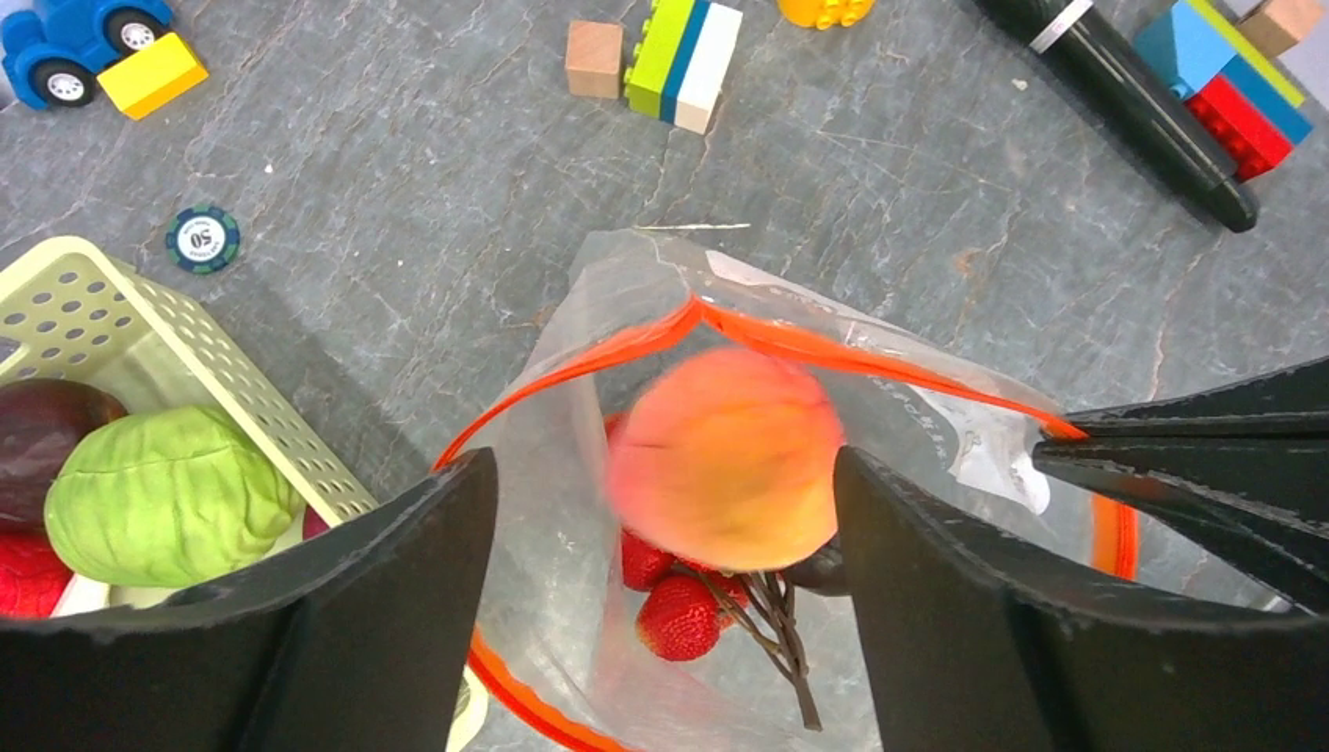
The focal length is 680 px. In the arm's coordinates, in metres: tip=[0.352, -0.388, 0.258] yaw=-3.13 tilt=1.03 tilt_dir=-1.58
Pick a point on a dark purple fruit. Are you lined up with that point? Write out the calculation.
Dark purple fruit: pixel (52, 411)
Spot straight below the gripper: (653, 471)
Offset right in the image ≈ -0.288 m
Offset up in the image ≈ 0.028 m
Image right, in the arm's axes = (cos(yaw), sin(yaw)) = (cos(-3.13), sin(-3.13)) = (-1.000, -0.012)
Image up, in the arm's axes = (-sin(yaw), cos(yaw)) = (0.012, -1.000)
Move = offset right · image right + offset up · image up = -0.288 · (-1.000, -0.012) + 0.028 · (0.012, -1.000) = (0.288, -0.025) m
Target = tip + move = (0.352, -0.388) + (0.288, -0.025) = (0.640, -0.413) m
Length of the move = √(0.288² + (-0.025)²) = 0.289 m
Lined up (within 0.02 m)? 0.289 ≥ 0.02, so no
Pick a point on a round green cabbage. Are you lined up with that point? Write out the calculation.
Round green cabbage: pixel (173, 505)
Spot straight below the gripper: (653, 471)
Offset right in the image ≈ -0.201 m
Offset up in the image ≈ -0.015 m
Image right, in the arm's axes = (cos(yaw), sin(yaw)) = (cos(-3.13), sin(-3.13)) = (-1.000, -0.012)
Image up, in the arm's axes = (-sin(yaw), cos(yaw)) = (0.012, -1.000)
Move = offset right · image right + offset up · image up = -0.201 · (-1.000, -0.012) + (-0.015) · (0.012, -1.000) = (0.201, 0.017) m
Target = tip + move = (0.352, -0.388) + (0.201, 0.017) = (0.553, -0.371) m
Length of the move = √(0.201² + 0.017²) = 0.202 m
Lined up (within 0.02 m)? 0.202 ≥ 0.02, so no
